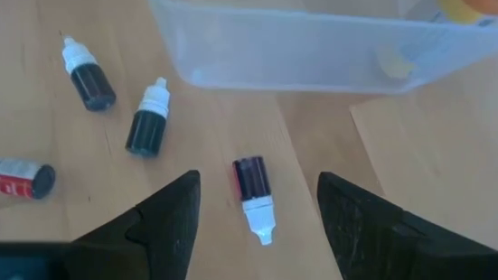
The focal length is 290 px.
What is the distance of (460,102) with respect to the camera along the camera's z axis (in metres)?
0.223

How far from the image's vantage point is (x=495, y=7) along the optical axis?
14.9cm

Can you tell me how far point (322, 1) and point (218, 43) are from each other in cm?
12.7

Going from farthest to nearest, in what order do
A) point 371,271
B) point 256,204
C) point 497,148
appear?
1. point 497,148
2. point 256,204
3. point 371,271

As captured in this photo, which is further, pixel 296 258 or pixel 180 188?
pixel 296 258

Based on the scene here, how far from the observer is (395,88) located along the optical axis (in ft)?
0.698

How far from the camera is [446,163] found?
20.6cm

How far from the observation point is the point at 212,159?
0.180 metres

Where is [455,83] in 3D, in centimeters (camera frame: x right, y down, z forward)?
(15.5, -4.2, 22.8)

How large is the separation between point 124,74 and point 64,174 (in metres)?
0.072

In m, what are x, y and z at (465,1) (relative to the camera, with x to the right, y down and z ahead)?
(0.108, -0.069, 0.152)

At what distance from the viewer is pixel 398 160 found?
201 mm

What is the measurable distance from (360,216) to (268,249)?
0.101 m

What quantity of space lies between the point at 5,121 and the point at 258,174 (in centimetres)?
15.3

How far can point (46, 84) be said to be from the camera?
17.6cm

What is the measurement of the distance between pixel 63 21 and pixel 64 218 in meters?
0.129

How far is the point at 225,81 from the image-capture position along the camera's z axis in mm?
193

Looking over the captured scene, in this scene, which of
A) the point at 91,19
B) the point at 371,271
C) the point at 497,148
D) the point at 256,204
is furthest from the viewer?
the point at 497,148

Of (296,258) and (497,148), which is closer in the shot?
(296,258)

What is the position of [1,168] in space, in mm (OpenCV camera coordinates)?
(-127, 15, 142)

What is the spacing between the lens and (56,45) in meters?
0.184

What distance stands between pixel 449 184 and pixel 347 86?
9.4 centimetres

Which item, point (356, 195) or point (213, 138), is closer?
point (356, 195)
